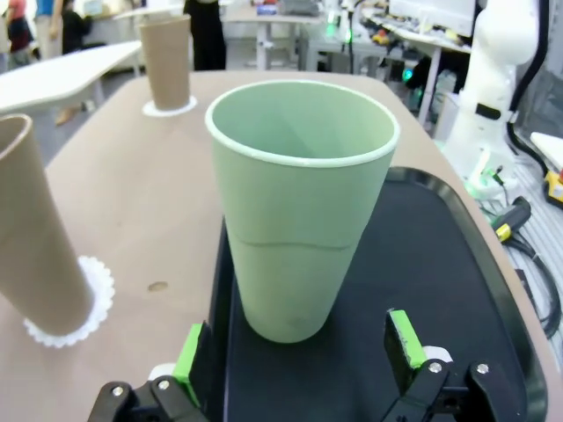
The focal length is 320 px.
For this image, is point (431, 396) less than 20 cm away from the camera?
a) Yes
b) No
a
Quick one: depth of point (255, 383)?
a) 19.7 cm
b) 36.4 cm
a
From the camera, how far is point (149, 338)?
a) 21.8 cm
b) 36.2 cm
a
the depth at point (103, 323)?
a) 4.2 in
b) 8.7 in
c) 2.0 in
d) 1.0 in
b
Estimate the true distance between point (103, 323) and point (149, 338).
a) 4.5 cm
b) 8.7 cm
a
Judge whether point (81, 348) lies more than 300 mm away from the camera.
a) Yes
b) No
b
